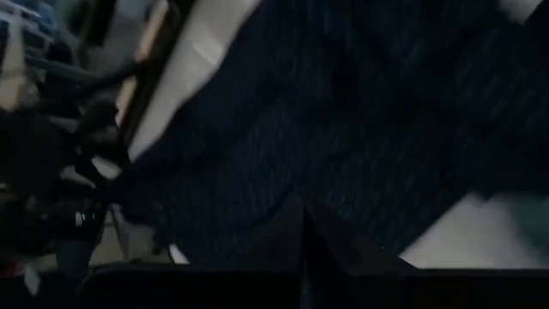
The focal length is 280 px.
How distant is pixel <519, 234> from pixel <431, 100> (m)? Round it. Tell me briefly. Around 0.12 m.
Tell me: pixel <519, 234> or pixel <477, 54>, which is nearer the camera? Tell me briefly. Pixel <519, 234> sits closer.
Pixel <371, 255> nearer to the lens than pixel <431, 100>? yep
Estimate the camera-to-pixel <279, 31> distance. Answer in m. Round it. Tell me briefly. It's about 0.34 m away.
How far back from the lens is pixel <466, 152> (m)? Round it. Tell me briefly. Looks like 0.21 m.
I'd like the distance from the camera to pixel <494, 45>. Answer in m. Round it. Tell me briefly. I'd estimate 0.21 m.
